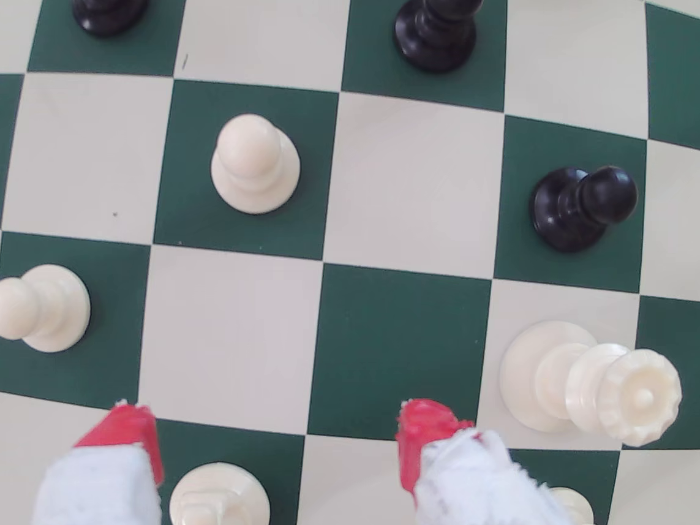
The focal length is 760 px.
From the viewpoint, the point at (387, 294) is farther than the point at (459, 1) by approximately 2.5 cm.
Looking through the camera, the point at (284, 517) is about 15.7 cm away.
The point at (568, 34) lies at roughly 16.4 cm from the camera.
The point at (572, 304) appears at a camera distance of 16.2 cm.
